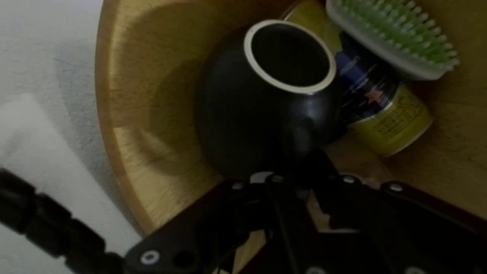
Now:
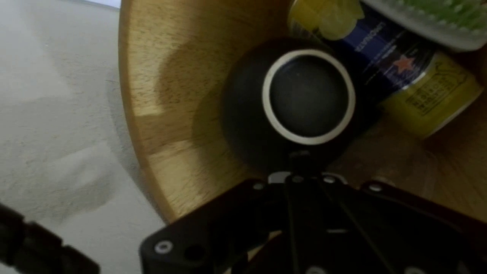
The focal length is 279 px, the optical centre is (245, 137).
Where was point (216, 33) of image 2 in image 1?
[203, 39]
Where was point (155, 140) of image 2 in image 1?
[132, 146]
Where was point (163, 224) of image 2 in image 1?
[136, 233]
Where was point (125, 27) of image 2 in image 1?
[108, 22]
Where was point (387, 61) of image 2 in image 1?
[360, 93]
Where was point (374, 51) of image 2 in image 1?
[351, 80]
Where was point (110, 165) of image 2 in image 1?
[72, 169]
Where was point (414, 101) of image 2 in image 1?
[379, 128]
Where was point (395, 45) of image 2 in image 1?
[367, 78]
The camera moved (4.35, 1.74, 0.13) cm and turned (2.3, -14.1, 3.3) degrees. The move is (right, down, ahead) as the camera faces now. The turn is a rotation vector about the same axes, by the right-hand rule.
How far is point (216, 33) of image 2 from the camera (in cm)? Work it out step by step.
Match in image 1: (203, 39)
Lens distortion: small
Corrected for the turn = (203, 39) rotated by (-2.3, 14.1, -3.3) degrees = (267, 53)
Parallax in x = 267 - 216 = 51 px
Pixels from centre = 267 - 245 = 22 px
Depth = (focal length * move right - pixels from centre * move ahead) / parallax = (279 * 4.35 - 22 * 0.13) / 51 = (1213.65 - 2.86) / 51 = 1210.79 / 51 = 23.7 cm
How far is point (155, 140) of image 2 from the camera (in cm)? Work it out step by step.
Match in image 1: (132, 146)
Lens distortion: small
Corrected for the turn = (132, 146) rotated by (-2.3, 14.1, -3.3) degrees = (207, 161)
Parallax in x = 207 - 155 = 52 px
Pixels from centre = 207 - 245 = -38 px
Depth = (focal length * move right - pixels from centre * move ahead) / parallax = (279 * 4.35 - (-38) * 0.13) / 52 = (1213.65 - (-4.94)) / 52 = 1218.59 / 52 = 23.4 cm
